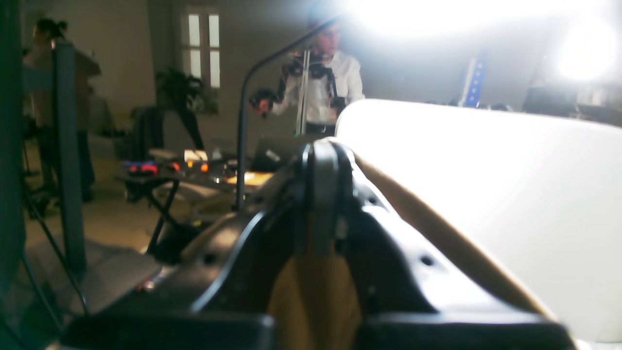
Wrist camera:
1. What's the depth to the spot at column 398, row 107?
52.3 centimetres.
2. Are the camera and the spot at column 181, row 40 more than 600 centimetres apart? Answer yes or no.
No.
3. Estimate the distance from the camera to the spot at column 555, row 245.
52.5 centimetres.
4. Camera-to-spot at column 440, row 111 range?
50.5 centimetres.
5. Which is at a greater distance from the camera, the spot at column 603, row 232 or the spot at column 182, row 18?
The spot at column 182, row 18.
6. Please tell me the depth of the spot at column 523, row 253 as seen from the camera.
54.3 centimetres.
